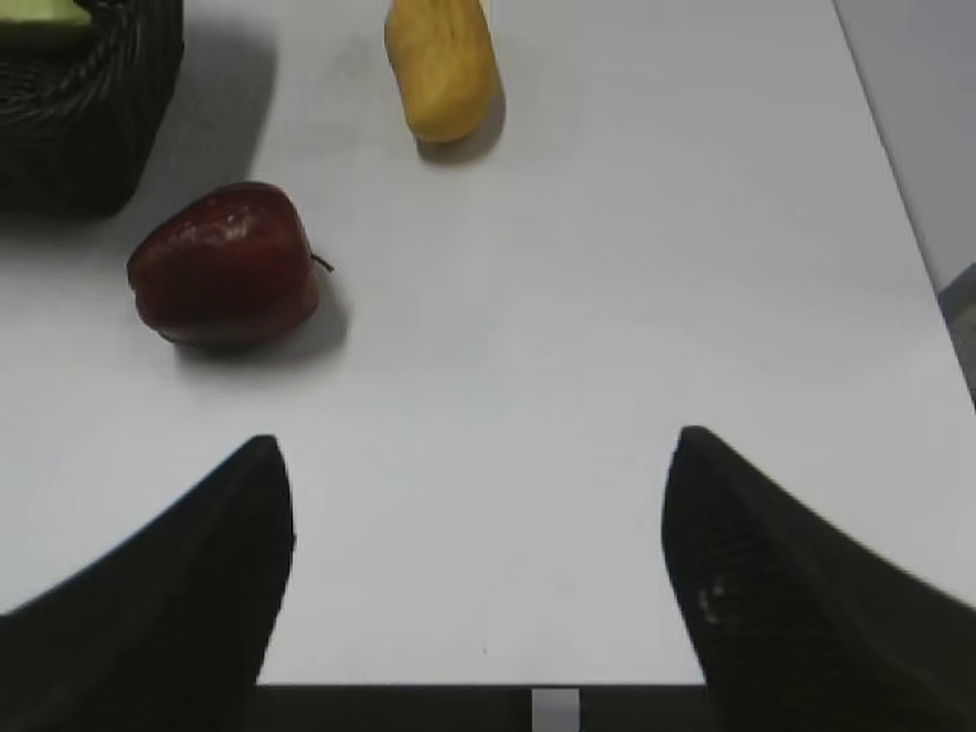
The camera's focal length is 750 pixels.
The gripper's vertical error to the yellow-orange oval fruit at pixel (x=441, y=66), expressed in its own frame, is 4 cm up.
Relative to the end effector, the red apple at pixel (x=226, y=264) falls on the left.
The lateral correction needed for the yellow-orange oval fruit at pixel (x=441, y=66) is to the left.
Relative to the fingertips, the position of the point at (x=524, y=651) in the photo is lower.
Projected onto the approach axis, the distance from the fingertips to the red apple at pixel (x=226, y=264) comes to 20 cm.
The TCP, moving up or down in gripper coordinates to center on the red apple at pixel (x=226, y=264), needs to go 3 cm down.
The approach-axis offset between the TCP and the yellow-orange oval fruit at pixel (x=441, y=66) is 31 cm.
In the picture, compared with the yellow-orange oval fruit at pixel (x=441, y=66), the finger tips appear lower.
